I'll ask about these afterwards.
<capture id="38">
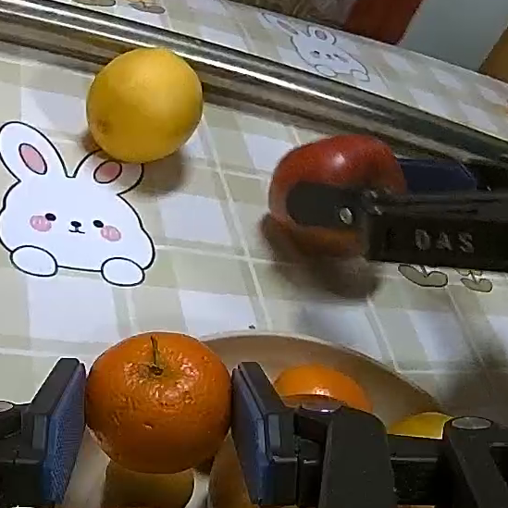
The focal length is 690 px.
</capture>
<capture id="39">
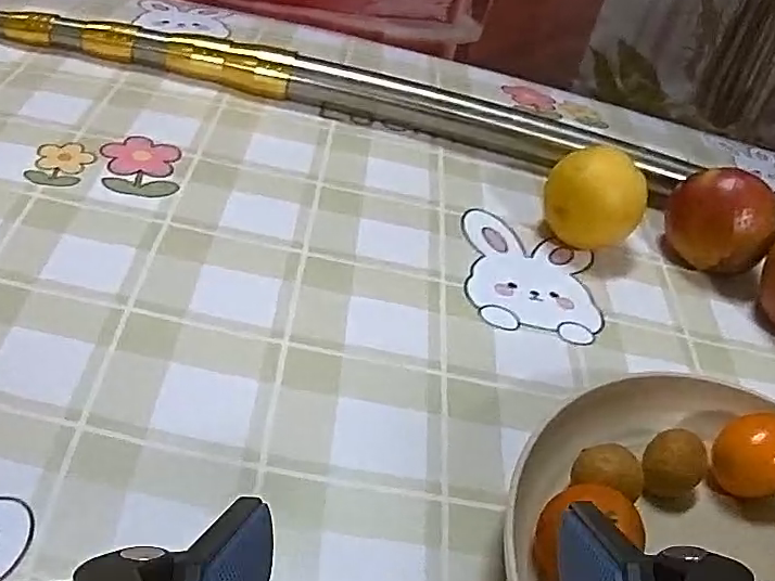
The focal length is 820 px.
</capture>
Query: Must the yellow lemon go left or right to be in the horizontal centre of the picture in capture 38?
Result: right
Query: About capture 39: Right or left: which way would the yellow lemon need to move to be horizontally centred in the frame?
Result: left
